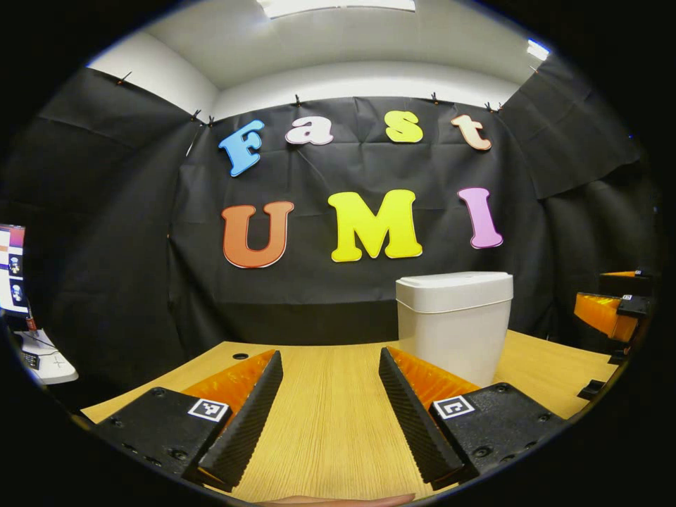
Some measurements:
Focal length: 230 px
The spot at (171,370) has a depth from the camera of 56 centimetres.
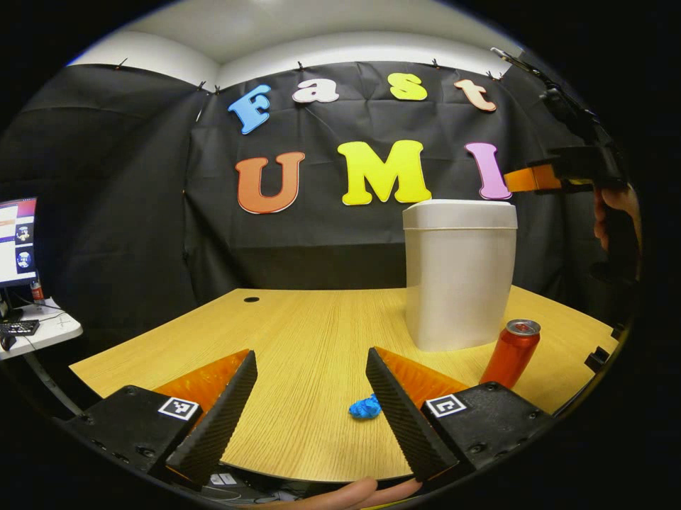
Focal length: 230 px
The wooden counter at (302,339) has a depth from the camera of 40 centimetres.
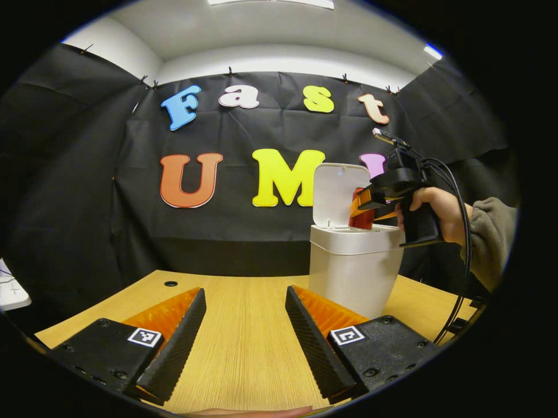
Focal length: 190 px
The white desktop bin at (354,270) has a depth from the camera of 29 centimetres.
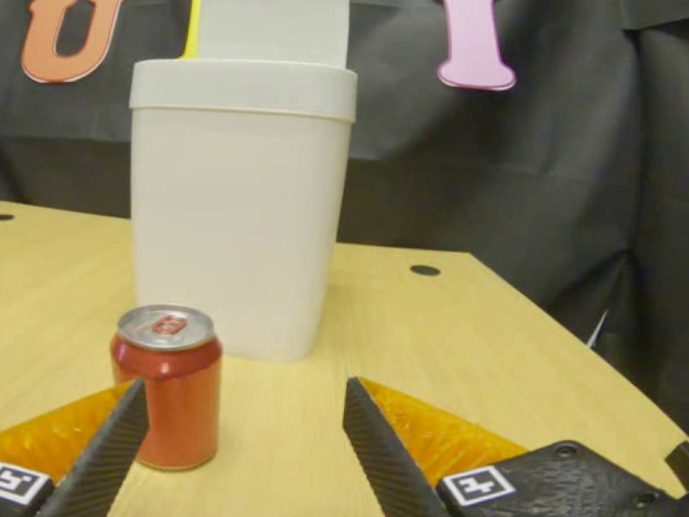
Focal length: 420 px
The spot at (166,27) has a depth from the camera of 70 centimetres.
